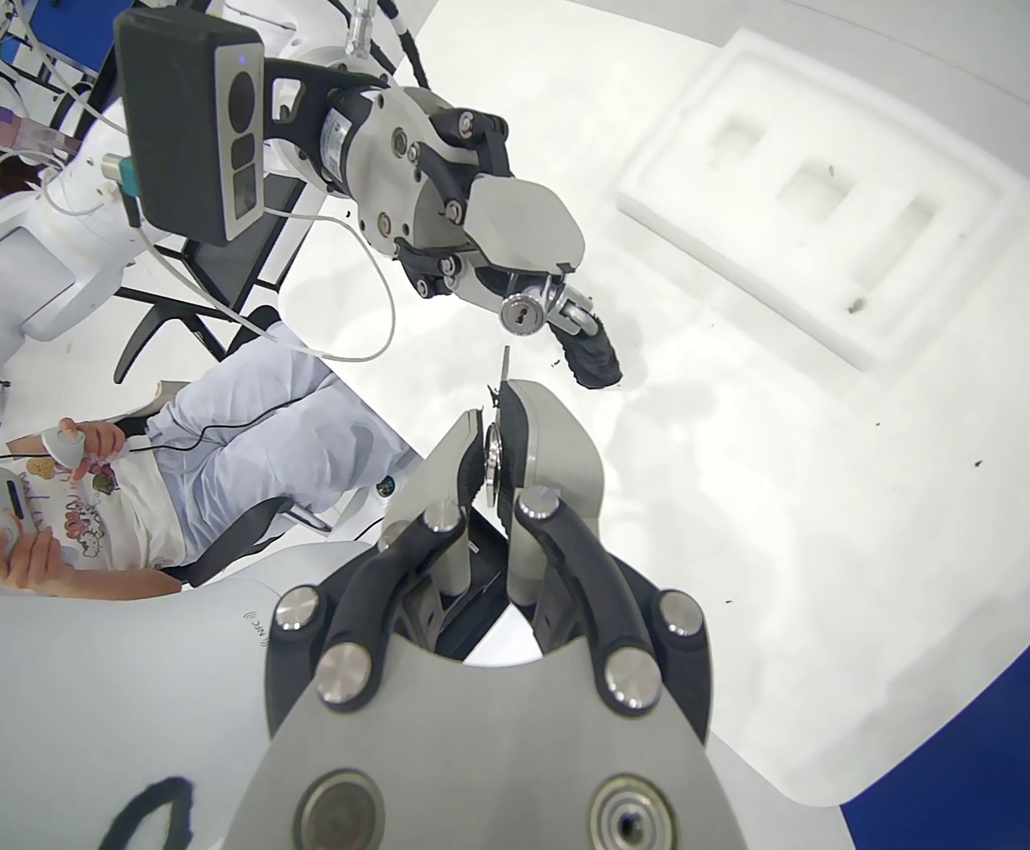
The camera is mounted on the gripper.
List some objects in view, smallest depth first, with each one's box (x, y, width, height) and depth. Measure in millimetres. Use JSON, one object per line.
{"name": "white foam tray", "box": [617, 31, 408, 338], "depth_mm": 320}
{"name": "black chair", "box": [109, 307, 223, 280], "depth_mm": 659}
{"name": "black chair", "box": [113, 175, 193, 209], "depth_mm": 1029}

